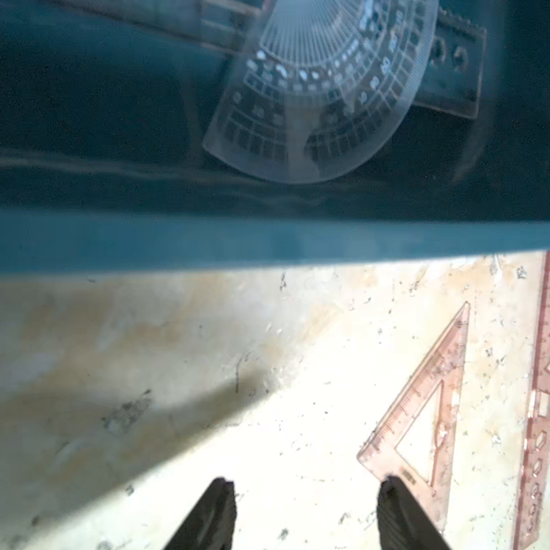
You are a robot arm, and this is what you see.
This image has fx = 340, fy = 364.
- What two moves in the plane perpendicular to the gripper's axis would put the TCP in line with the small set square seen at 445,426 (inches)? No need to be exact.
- Right 3 inches, down 2 inches.
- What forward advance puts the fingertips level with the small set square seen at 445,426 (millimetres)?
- 66 millimetres.
